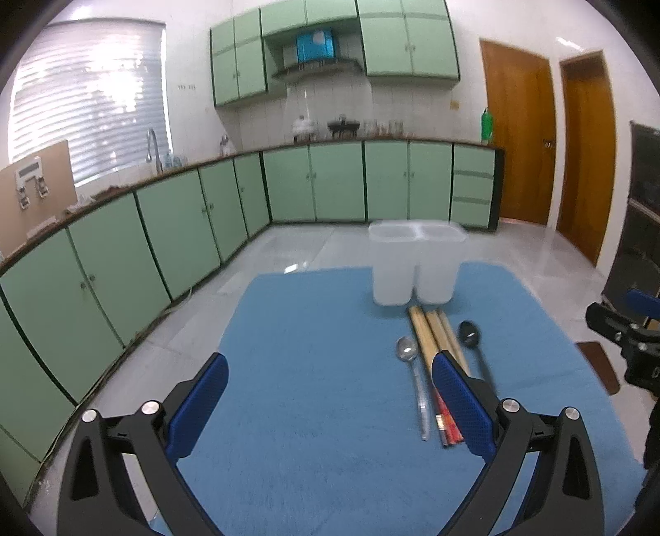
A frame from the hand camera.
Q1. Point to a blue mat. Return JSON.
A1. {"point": [314, 371]}

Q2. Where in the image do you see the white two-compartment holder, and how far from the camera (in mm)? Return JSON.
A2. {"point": [417, 264], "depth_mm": 370}

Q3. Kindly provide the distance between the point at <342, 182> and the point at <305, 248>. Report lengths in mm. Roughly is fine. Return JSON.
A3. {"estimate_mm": 669}

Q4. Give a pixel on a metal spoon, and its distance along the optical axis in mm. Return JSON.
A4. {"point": [421, 404], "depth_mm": 254}

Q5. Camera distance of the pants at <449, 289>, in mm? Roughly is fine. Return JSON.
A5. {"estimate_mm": null}

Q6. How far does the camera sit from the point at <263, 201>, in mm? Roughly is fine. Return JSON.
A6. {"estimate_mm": 2220}

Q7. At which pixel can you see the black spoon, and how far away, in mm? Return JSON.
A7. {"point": [472, 342], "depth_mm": 307}

